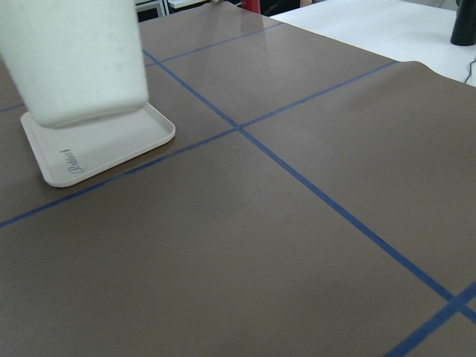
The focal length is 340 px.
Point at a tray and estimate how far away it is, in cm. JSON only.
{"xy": [120, 142], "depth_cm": 59.9}
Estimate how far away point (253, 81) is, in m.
0.734
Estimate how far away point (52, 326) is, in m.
0.347
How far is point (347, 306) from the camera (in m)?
0.329
